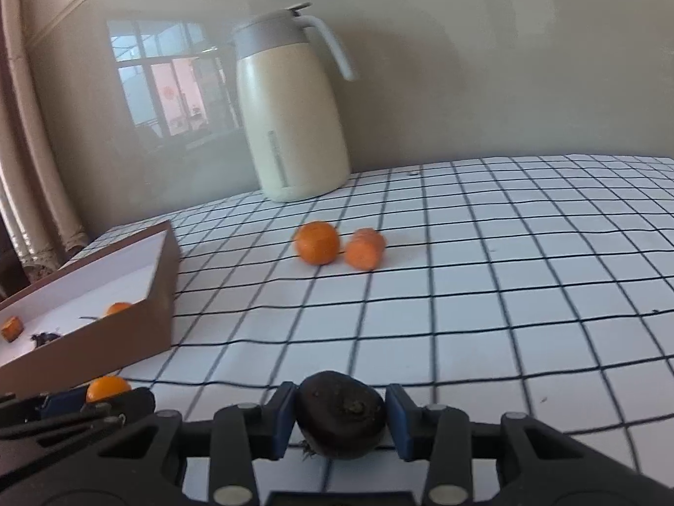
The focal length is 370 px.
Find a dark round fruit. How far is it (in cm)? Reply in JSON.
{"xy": [341, 415], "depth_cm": 12.3}
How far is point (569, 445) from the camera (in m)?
0.068
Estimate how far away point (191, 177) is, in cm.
60.8
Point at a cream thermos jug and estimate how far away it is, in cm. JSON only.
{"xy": [286, 100], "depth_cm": 40.3}
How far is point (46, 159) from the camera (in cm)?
55.5
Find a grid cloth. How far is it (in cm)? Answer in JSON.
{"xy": [575, 291], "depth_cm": 21.1}
